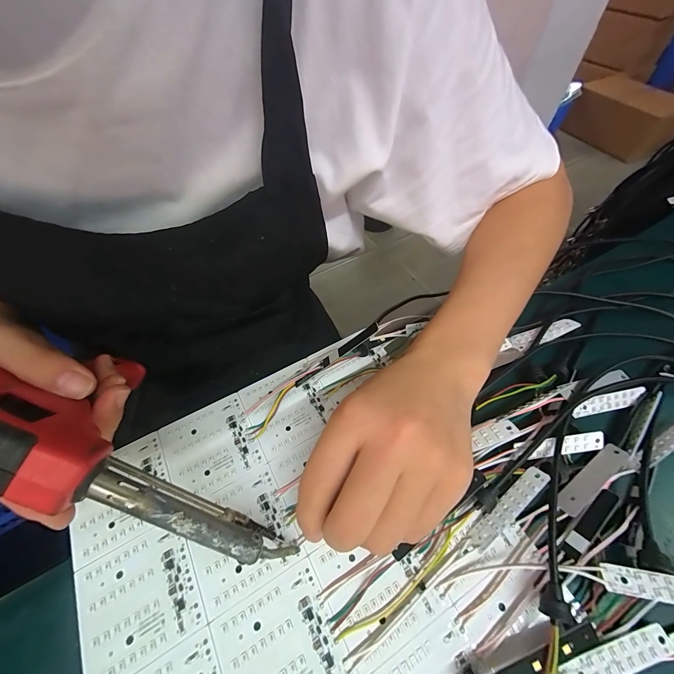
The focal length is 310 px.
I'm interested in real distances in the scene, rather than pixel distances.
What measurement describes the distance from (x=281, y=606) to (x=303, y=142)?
246 millimetres

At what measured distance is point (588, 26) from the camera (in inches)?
53.16

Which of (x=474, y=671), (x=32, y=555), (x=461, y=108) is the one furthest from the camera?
(x=32, y=555)

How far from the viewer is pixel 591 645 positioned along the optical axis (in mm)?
150

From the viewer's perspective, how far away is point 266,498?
7.55 inches

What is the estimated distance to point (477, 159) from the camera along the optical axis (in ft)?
0.703

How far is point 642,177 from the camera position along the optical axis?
1.498 ft

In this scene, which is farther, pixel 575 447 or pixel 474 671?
pixel 575 447

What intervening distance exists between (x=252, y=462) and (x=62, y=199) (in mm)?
186

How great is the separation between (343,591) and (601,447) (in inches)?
7.20

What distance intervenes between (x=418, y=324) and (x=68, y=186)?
237 mm

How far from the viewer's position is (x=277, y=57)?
142mm

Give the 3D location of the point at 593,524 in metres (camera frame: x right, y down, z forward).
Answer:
(0.144, 0.105, 0.174)

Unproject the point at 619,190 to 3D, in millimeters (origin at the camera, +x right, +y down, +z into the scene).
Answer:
(446, -230, 491)

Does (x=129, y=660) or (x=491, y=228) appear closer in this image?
(x=129, y=660)

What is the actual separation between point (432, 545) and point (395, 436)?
3.62 inches

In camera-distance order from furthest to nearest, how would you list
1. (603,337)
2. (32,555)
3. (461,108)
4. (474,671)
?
1. (32,555)
2. (603,337)
3. (461,108)
4. (474,671)

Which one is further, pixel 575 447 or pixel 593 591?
pixel 575 447

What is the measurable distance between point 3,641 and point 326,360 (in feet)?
0.714

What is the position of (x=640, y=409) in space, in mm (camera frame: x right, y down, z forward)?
(209, 50, 214)

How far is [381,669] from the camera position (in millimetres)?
151

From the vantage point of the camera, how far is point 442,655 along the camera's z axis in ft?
0.504

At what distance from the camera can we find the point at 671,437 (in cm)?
20.1
